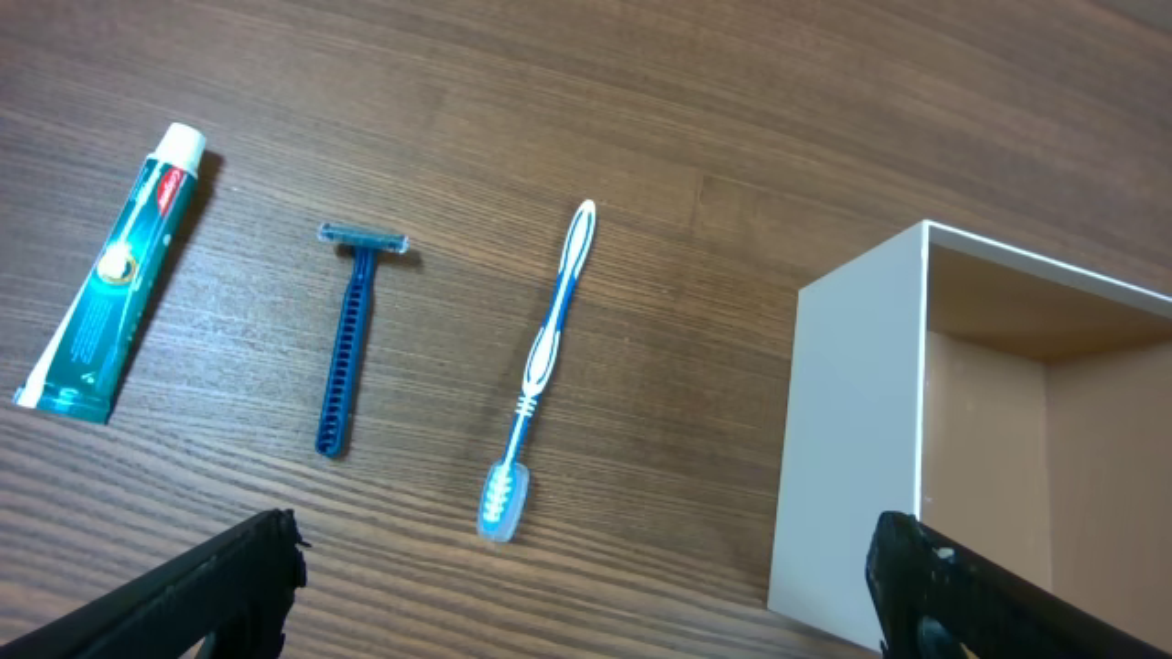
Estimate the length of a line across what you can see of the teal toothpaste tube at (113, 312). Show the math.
Physical size ≈ 13.6 cm
Edges: (58, 412), (202, 151)
Size in the image = √((202 - 58)² + (412 - 151)²) = 298 px
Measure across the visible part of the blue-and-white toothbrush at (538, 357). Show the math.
Physical size ≈ 18.0 cm
Edges: (492, 540), (576, 210)
Size in the image = √((576 - 492)² + (540 - 210)²) = 341 px
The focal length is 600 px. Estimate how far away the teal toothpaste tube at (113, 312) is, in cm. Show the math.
Depth = focal length × physical size / size in the image = 600 × 13.6 / 298 = 27.4 cm
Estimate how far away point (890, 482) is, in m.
0.239
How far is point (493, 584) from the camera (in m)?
0.284
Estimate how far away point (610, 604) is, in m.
0.293
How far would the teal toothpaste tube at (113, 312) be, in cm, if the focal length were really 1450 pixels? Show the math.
Depth = focal length × physical size / size in the image = 1450 × 13.6 / 298 = 66.2 cm
